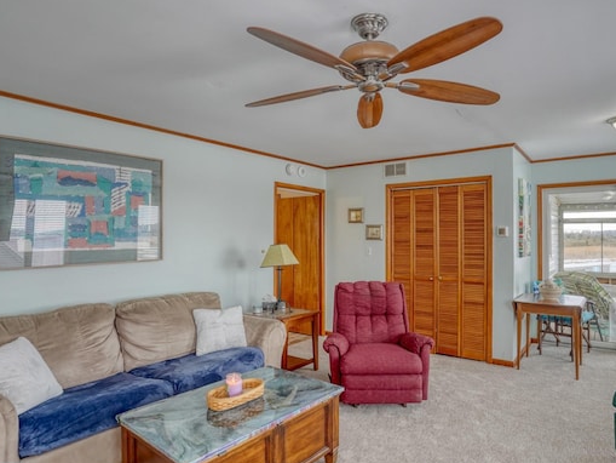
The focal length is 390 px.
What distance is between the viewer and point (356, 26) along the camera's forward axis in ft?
6.11

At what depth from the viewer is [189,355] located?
328 centimetres

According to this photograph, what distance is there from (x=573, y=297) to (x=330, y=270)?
119 inches

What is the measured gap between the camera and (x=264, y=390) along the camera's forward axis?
7.94 ft

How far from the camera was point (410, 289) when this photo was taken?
4.86 meters

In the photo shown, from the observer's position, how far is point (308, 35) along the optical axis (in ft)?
6.56

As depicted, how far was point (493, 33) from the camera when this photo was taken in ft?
4.47

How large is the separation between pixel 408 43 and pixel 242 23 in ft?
2.82

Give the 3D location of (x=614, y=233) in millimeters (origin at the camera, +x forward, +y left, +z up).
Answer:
(4653, -3851, -24)

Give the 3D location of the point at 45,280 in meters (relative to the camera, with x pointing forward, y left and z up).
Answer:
(3.03, 1.97, -0.37)

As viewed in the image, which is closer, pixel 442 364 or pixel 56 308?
pixel 56 308

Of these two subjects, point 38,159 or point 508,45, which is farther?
point 38,159

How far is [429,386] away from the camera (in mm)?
3612

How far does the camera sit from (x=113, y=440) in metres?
2.39

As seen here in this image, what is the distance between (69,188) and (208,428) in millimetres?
2209

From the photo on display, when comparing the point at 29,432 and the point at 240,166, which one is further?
the point at 240,166

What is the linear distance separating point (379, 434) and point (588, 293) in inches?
147

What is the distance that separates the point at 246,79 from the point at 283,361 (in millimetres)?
2654

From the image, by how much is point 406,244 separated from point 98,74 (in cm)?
370

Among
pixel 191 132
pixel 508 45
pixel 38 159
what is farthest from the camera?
pixel 191 132

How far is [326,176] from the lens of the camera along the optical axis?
5675 millimetres

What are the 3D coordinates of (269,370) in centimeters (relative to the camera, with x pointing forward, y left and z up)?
(282, 27, -100)

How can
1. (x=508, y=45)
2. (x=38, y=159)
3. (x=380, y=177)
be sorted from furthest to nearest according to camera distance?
(x=380, y=177), (x=38, y=159), (x=508, y=45)
